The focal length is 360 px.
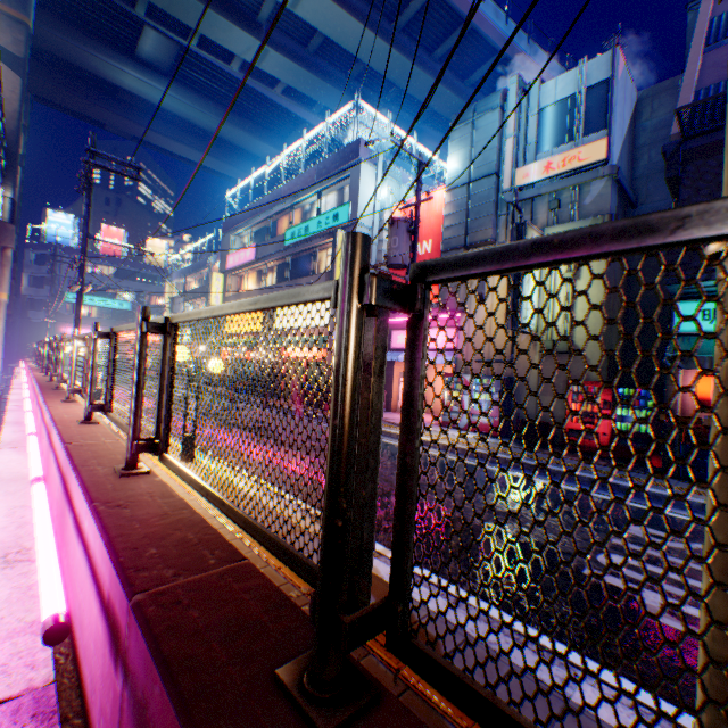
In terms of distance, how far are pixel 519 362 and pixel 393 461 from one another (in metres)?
6.67

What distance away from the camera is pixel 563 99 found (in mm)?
12336

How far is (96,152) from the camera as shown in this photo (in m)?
13.5

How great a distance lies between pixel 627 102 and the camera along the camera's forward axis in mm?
12172

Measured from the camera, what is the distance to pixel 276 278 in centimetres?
2331

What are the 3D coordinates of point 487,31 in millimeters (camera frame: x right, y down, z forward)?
(8190, -22080, 24156)

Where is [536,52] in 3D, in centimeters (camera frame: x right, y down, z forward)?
(1291, -2330, 2727)

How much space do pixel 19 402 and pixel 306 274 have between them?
13.6m

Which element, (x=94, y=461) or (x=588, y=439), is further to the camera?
(x=588, y=439)

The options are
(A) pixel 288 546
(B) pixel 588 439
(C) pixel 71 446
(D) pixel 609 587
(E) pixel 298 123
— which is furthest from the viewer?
(E) pixel 298 123

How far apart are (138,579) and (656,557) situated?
232 inches

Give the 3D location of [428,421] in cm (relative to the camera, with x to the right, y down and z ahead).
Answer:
(269, 241, 1526)

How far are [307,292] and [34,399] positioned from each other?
12.6 metres

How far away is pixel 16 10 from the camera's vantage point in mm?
21812

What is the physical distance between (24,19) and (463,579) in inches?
1438

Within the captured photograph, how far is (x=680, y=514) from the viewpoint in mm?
6410

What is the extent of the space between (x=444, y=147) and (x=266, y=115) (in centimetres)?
1738

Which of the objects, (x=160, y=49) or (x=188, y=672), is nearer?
(x=188, y=672)

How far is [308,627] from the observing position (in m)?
1.29

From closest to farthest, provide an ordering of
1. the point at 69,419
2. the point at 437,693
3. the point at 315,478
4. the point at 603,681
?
the point at 437,693, the point at 603,681, the point at 69,419, the point at 315,478

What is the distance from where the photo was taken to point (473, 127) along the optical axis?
47.5 ft

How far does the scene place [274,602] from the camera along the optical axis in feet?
4.62

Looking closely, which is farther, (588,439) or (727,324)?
(588,439)
